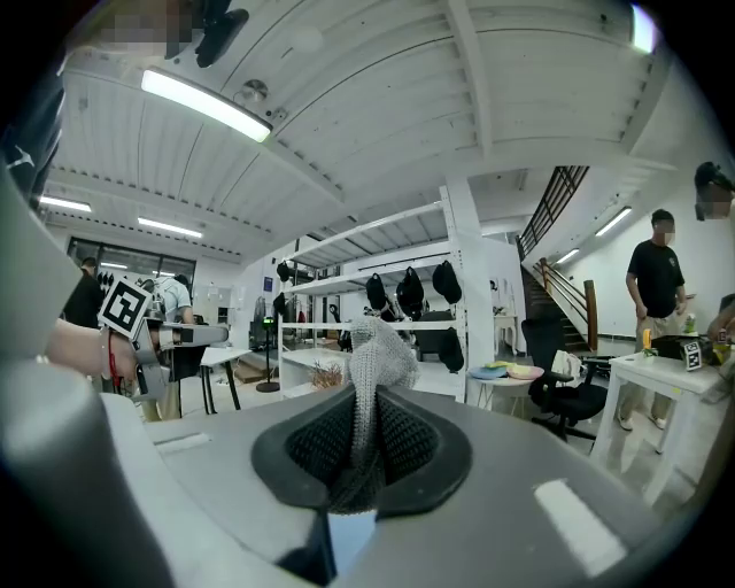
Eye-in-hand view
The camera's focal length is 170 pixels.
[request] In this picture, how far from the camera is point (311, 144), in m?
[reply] ~1.50 metres.
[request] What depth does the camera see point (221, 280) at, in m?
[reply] ~3.64 metres.
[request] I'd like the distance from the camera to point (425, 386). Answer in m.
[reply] ~1.05 metres.
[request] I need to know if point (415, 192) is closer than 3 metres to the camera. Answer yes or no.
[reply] Yes.
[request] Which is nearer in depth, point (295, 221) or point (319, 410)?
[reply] Point (319, 410).
